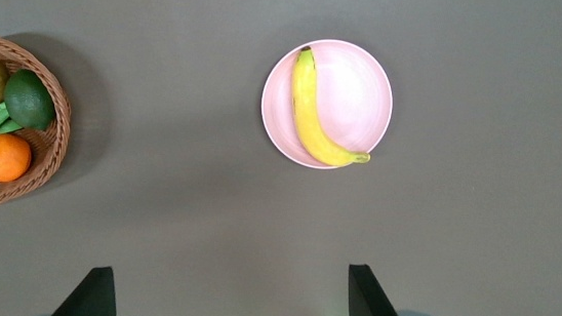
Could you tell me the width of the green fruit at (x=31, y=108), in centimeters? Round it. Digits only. 6
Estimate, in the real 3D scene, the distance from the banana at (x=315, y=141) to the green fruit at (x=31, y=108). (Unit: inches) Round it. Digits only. 16
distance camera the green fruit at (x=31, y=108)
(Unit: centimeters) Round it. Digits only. 56
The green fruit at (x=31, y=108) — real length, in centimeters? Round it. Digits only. 9
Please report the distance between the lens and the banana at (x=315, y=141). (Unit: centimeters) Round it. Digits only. 59
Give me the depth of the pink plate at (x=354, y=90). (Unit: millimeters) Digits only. 615
